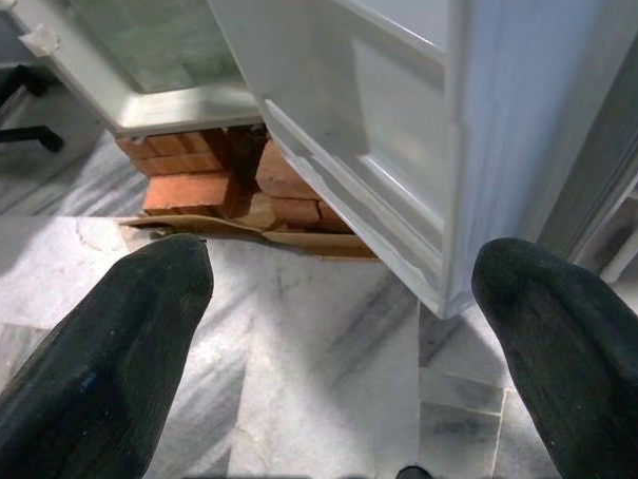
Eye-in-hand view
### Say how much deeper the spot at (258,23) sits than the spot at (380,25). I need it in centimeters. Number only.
12.4

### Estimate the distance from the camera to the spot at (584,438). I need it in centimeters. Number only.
6.6

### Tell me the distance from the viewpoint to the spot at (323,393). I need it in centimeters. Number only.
73.4

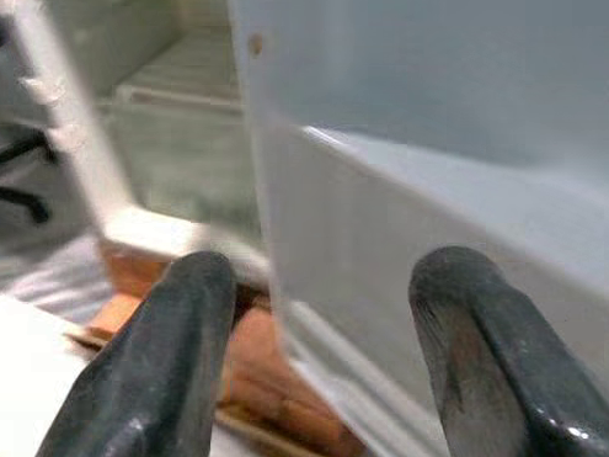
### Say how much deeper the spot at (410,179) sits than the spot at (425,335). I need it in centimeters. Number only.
20.1

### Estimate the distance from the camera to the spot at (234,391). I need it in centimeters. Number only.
77.7

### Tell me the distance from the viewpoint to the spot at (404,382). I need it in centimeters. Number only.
42.8

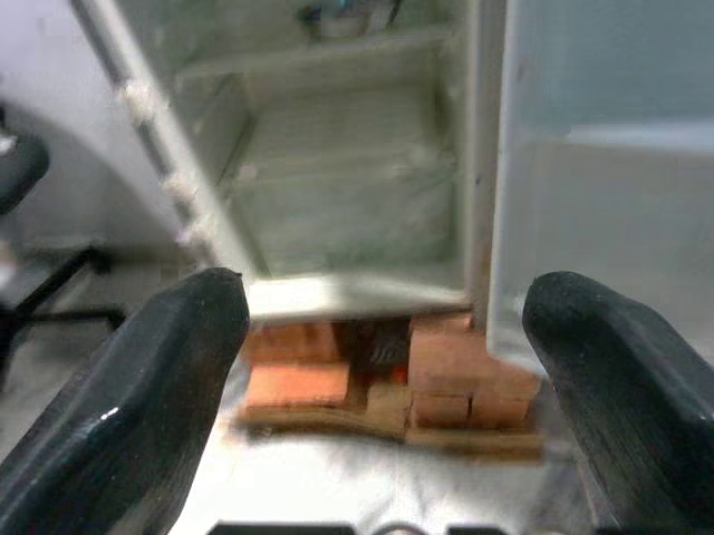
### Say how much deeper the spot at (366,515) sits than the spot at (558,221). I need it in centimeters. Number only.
30.4

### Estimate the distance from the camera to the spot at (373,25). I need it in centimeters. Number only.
55.6

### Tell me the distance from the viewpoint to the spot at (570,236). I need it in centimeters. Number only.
44.4

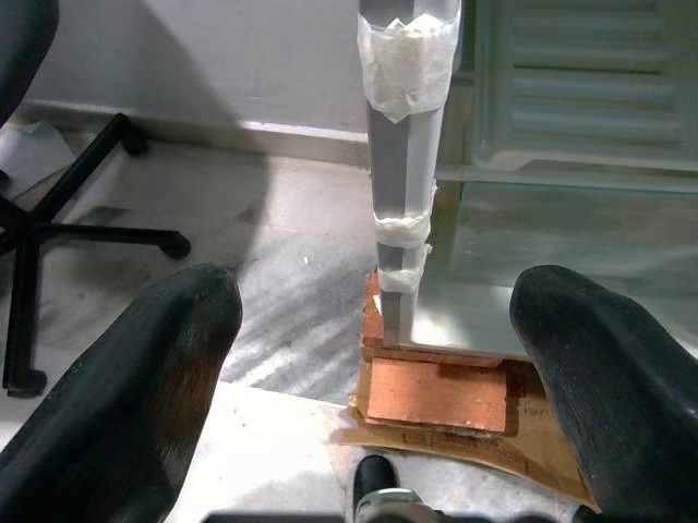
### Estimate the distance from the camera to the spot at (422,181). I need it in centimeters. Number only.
22.9

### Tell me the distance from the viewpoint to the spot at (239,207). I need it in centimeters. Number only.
88.7

